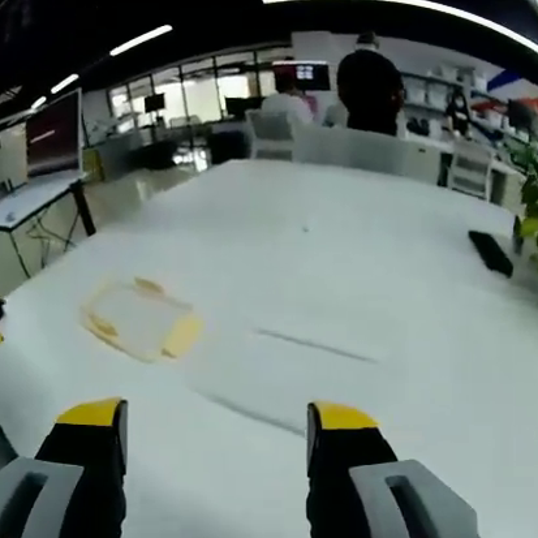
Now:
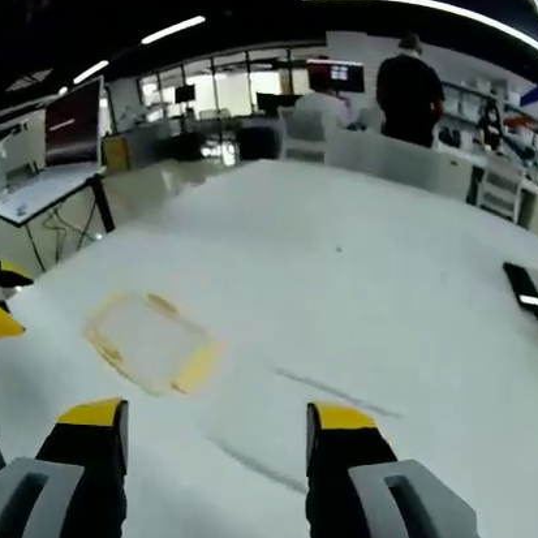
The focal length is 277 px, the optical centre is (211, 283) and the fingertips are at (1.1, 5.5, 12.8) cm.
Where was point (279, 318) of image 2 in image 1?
[256, 290]
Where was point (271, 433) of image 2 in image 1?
[259, 382]
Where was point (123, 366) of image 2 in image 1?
[117, 340]
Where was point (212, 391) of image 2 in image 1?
[201, 353]
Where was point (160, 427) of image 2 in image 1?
[156, 389]
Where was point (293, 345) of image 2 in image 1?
[271, 310]
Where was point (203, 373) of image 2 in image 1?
[191, 340]
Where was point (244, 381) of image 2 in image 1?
[229, 342]
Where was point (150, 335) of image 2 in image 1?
[140, 313]
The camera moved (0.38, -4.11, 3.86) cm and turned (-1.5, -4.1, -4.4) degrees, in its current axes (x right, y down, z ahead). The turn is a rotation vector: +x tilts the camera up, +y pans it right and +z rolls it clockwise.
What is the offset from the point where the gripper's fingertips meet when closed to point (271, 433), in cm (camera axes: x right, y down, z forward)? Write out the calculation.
Match in image 1: (259, 382)
Lens distortion: too large to triangulate
Depth by eye ≈ 23.0 cm
Right of the camera ≈ 5.6 cm
Down from the camera ≈ 14.1 cm
Offset = (right, down, depth) - fingertips = (5.6, 14.1, 23.0) - (1.1, 5.5, 12.8) = (4.5, 8.6, 10.2) cm
Would closing now pinch that exact spot? no
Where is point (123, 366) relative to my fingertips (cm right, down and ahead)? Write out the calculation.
Match in image 1: (117, 340)
Lens distortion: too large to triangulate
Depth by eye ≈ 31.4 cm
Right of the camera ≈ -10.8 cm
Down from the camera ≈ 10.1 cm
Offset = (right, down, depth) - fingertips = (-10.8, 10.1, 31.4) - (1.1, 5.5, 12.8) = (-11.9, 4.6, 18.6) cm
Would closing now pinch that exact spot? no
